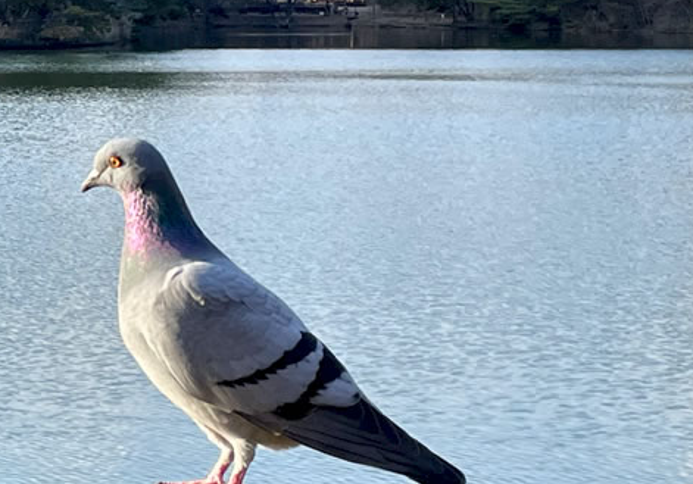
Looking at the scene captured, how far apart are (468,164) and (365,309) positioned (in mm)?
6580

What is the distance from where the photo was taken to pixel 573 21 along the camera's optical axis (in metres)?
58.6

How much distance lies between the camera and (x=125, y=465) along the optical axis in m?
4.90

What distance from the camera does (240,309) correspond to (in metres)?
2.39

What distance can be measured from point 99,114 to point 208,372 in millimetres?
16842

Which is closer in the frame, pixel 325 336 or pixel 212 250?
pixel 212 250

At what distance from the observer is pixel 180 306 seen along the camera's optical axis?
7.82 feet

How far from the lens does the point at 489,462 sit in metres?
4.95

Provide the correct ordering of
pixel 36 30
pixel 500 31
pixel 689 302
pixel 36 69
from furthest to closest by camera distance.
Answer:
pixel 500 31 → pixel 36 30 → pixel 36 69 → pixel 689 302

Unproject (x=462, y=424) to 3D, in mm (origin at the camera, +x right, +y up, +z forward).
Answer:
(369, -580, 5317)

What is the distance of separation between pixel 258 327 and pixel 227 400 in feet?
0.38

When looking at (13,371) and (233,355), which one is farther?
(13,371)

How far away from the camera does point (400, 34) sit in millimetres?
57269

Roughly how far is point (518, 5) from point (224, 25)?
14589mm

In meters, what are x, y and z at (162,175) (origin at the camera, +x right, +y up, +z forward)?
(-0.28, 0.10, 2.50)

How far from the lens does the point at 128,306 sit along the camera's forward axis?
8.08 feet

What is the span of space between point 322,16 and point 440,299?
63.1 metres

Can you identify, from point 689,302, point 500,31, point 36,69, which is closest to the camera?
point 689,302

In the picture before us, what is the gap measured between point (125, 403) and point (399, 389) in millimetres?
946

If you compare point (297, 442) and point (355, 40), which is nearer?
point (297, 442)

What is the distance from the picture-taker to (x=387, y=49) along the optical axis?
142 ft

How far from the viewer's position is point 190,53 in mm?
39430

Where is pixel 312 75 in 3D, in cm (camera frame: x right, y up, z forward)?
(-57, 280, 2824)
